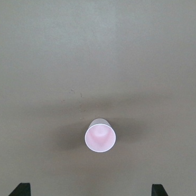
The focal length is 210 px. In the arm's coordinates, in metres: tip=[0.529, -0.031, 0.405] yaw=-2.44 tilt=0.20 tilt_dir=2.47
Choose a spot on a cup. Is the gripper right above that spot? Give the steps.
Cup: pixel (100, 136)
Spot straight below the gripper: (95, 91)
Error right in the picture: about 0.010 m
Error up in the picture: about -0.122 m
Picture right, in the arm's axes = (cos(yaw), sin(yaw)) = (cos(-2.44), sin(-2.44)) = (-0.764, -0.645)
Picture up, in the arm's axes = (-sin(yaw), cos(yaw)) = (0.645, -0.764)
Move = error right * picture right + error up * picture up = 0.010 * (-0.764, -0.645) + (-0.122) * (0.645, -0.764) = (-0.086, 0.087) m
Goal = tip + move = (0.529, -0.031) + (-0.086, 0.087) = (0.443, 0.056) m
Length of the move = sqrt((-0.086)^2 + 0.087^2) = 0.122 m
Lined up (within 0.02 m)? 0.122 >= 0.02, so no
